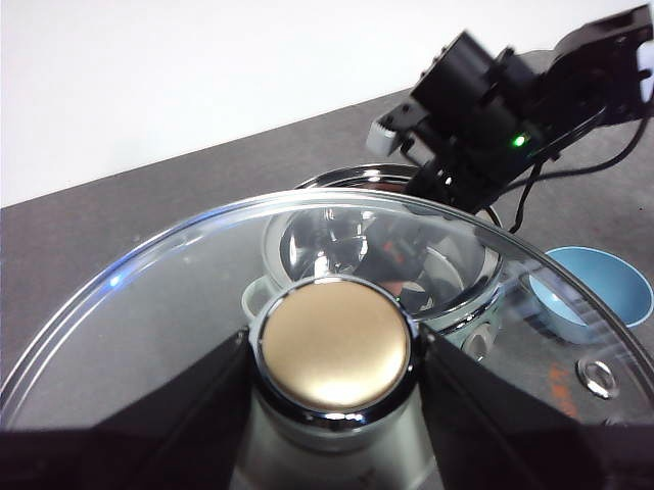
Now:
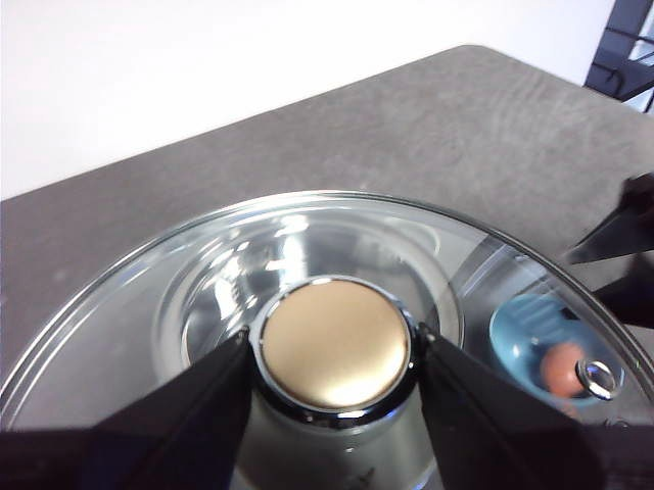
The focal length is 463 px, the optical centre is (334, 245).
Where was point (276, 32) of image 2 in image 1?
[362, 35]
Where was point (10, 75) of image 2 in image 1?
[151, 64]
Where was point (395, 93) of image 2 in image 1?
hidden
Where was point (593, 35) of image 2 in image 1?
out of view
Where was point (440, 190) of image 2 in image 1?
hidden
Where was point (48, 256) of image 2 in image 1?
[170, 210]
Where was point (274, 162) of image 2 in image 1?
[353, 146]
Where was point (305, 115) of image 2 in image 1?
[382, 109]
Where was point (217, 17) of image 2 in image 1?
[314, 22]
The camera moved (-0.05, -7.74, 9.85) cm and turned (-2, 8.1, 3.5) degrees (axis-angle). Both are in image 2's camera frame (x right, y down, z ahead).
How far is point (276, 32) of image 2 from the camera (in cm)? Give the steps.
Match in image 1: (362, 35)
Lens distortion: small
With the camera's turn undone = (362, 35) rotated by (2, -8.1, -3.5) degrees = (283, 15)
Shift in y = 15 − 32 = -17 px
Pixels from centre = 15 − 245 = -230 px
Depth = (focal length × move down − pixels from centre × move ahead) / shift = (463 × (-7.74) − (-230) × 9.85) / (-17) = (-3583.62 − (-2265.5)) / (-17) = -1318.12 / (-17) = 77.5 cm
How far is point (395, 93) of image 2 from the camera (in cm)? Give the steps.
Match in image 1: hidden, so can't triangulate
Depth by eye ≈ 91.2 cm
